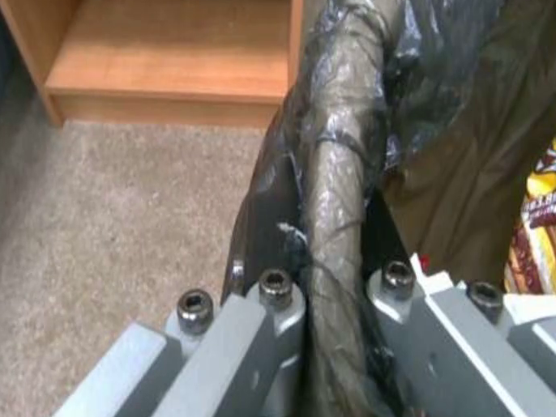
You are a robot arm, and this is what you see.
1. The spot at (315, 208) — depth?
10.6 cm
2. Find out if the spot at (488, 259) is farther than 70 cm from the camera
No
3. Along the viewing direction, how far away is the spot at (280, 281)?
9.8 cm
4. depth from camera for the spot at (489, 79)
21.1 cm
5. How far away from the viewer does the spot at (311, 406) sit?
9.5 cm
